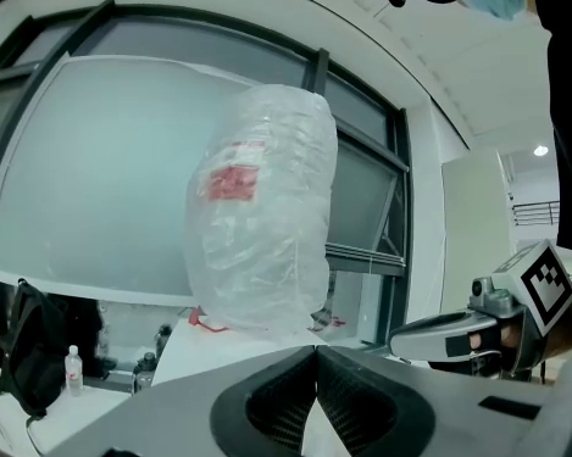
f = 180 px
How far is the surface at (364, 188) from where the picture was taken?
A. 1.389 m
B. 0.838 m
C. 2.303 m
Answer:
A.
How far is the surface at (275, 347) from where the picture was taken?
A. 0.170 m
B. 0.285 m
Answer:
B.
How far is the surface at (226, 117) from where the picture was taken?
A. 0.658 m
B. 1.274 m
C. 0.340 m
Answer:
C.
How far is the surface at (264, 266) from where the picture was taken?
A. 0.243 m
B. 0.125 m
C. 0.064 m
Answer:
A.
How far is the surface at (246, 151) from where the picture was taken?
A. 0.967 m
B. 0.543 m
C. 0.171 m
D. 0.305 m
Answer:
D.
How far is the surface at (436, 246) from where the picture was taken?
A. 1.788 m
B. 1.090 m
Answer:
B.
